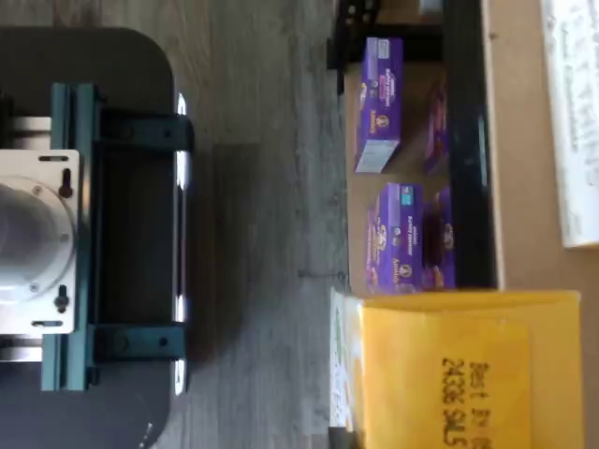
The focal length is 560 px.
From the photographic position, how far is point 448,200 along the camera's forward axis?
0.76 meters

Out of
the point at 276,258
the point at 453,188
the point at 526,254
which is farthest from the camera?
the point at 276,258

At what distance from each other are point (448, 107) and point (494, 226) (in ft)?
0.31

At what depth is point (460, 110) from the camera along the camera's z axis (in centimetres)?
32.1

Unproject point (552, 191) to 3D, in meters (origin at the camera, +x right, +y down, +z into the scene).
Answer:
(0.118, -0.021, 0.273)

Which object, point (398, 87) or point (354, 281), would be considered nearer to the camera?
point (398, 87)

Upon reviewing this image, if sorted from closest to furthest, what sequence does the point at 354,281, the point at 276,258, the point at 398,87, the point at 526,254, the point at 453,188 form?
1. the point at 526,254
2. the point at 453,188
3. the point at 398,87
4. the point at 354,281
5. the point at 276,258

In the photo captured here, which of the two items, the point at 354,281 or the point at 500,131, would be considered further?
the point at 354,281

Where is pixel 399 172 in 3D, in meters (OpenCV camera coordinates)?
(0.154, -0.104, 0.945)

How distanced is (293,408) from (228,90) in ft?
1.88

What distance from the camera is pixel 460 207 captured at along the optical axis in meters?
0.32

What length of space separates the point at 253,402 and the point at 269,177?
15.43 inches

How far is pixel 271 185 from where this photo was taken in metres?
1.01

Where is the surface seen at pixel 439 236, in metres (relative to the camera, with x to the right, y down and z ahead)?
(0.186, 0.002, 0.796)

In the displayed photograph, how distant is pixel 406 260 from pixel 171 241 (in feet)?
0.96

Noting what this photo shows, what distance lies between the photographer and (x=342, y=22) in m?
0.86

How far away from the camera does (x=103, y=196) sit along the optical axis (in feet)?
2.14

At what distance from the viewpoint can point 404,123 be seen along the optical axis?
960 millimetres

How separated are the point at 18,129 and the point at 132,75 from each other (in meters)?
0.14

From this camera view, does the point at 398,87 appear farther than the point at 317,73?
No

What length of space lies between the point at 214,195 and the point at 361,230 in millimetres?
272

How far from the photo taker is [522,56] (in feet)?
0.92

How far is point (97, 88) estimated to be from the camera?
0.62 metres
